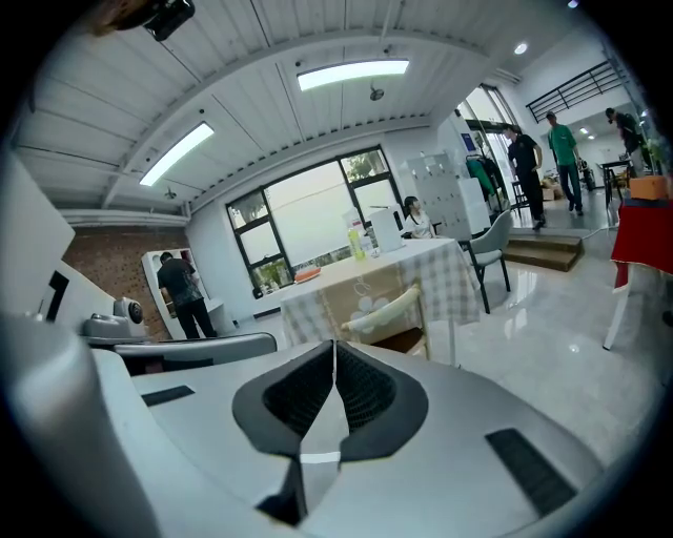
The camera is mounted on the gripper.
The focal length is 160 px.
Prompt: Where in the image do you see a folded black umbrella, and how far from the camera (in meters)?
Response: No folded black umbrella in view

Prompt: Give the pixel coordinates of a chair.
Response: (384, 310)

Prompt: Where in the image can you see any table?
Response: (362, 276)

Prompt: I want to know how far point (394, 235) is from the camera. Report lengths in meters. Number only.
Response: 0.858

